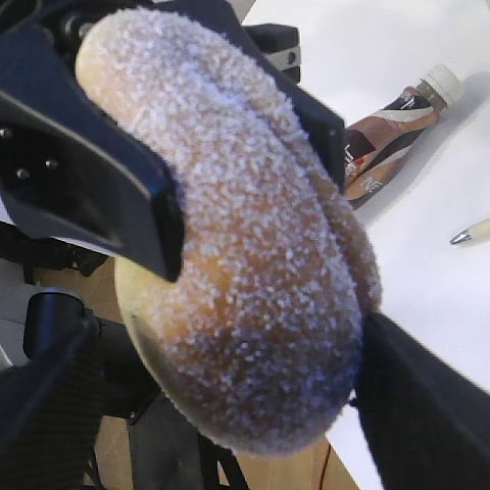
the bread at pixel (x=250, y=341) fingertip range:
1 inch
